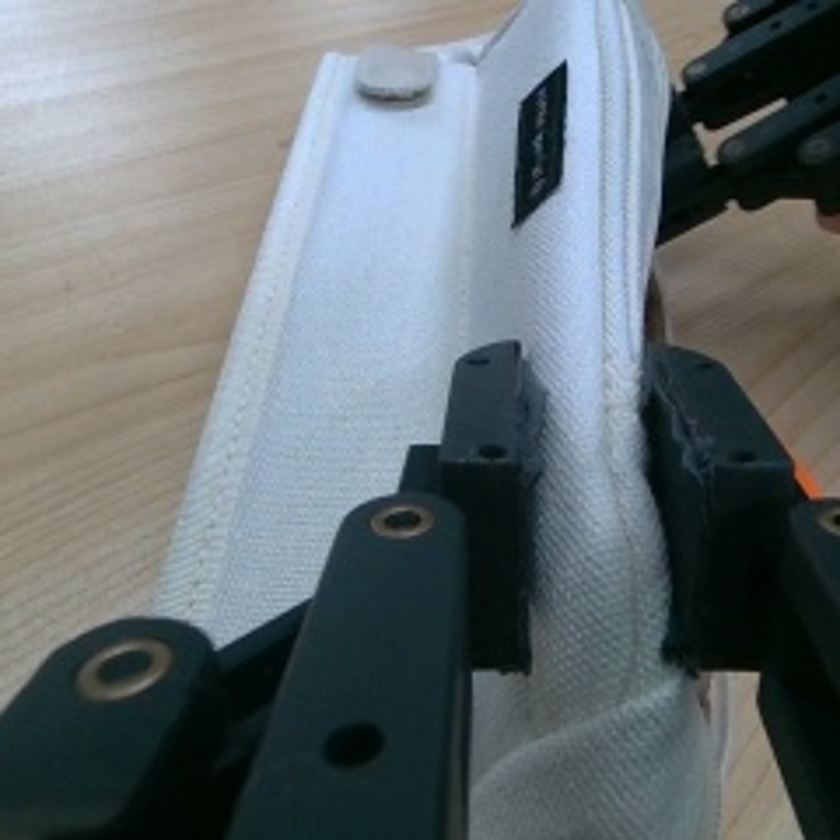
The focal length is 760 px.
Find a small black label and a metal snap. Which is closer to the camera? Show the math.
Small black label: pixel (540, 117), depth ≈ 17.5 cm
Metal snap: pixel (400, 71), depth ≈ 24.9 cm
Depths: 17.5 < 24.9
Answer: small black label
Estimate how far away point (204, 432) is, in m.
0.177
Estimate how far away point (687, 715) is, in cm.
9.3
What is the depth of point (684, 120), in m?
0.218
